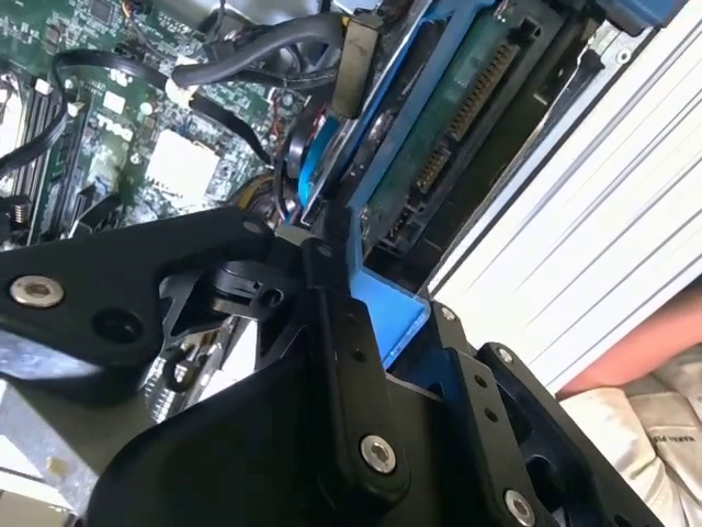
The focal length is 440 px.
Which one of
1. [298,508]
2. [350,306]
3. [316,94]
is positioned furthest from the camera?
[316,94]

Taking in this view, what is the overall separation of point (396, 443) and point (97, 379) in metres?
0.045

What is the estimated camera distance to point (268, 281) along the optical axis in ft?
0.358

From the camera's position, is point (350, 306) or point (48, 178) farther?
point (48, 178)

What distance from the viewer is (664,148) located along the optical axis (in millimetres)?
340

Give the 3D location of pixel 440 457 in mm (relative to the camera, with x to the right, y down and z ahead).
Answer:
(17, 36, 80)

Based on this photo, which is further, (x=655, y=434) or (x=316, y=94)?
(x=655, y=434)

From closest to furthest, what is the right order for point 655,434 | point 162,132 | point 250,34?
point 250,34
point 162,132
point 655,434

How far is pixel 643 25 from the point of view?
0.151 metres

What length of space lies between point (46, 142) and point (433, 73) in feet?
0.455

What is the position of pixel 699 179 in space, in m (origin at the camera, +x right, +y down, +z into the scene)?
(0.287, -0.068, 0.353)

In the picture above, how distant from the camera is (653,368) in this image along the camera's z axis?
590 mm

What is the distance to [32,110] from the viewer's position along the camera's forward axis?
0.308 m

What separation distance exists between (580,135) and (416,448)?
33.7 cm

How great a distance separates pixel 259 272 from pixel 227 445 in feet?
0.165

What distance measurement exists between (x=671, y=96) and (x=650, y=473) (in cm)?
41.6

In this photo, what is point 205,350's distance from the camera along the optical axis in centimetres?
37.9

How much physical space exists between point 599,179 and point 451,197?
0.242 meters

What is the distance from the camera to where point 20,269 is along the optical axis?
2.58 inches

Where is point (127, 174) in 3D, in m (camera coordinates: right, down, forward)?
(-0.173, -0.069, 0.336)

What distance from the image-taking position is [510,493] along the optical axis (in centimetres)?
6.8

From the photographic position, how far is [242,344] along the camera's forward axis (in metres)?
0.237
